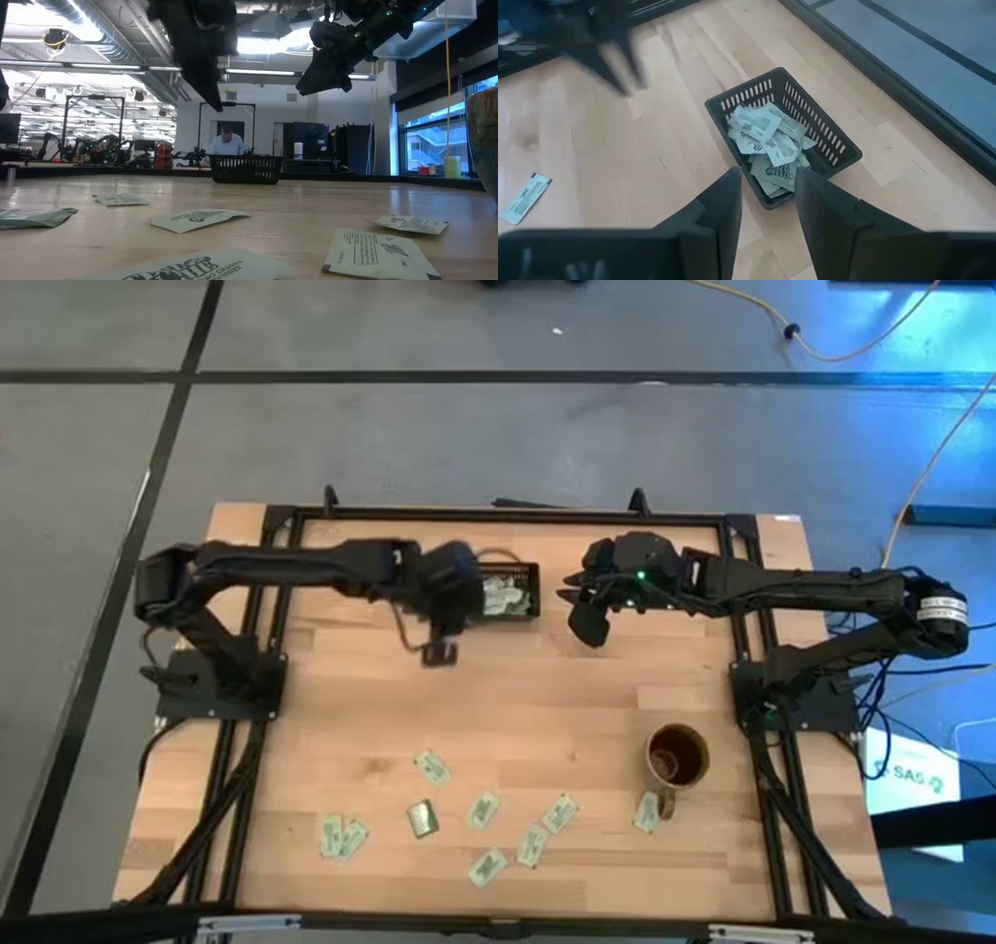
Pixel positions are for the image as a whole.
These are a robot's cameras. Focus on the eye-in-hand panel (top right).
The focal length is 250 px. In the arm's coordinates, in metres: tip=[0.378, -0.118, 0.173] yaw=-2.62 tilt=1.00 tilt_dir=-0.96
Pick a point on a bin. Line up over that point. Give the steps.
Bin: pixel (782, 128)
Spot straight below the gripper: (781, 263)
Error right in the picture ≈ 0.013 m
Error up in the picture ≈ 0.140 m
Picture right, in the arm's axes = (cos(yaw), sin(yaw)) = (cos(-2.62), sin(-2.62)) = (-0.867, -0.498)
Picture up, in the arm's axes = (-sin(yaw), cos(yaw)) = (0.498, -0.867)
Move = error right × picture right + error up × picture up = 0.013 × (-0.867, -0.498) + 0.140 × (0.498, -0.867) = (0.058, -0.128) m
Goal = tip + move = (0.378, -0.118) + (0.058, -0.128) = (0.436, -0.246) m
Length of the move = √(0.058² + (-0.128)²) = 0.141 m
Lined up to begin with (within 0.02 m)? 0.141 ≥ 0.02, so no
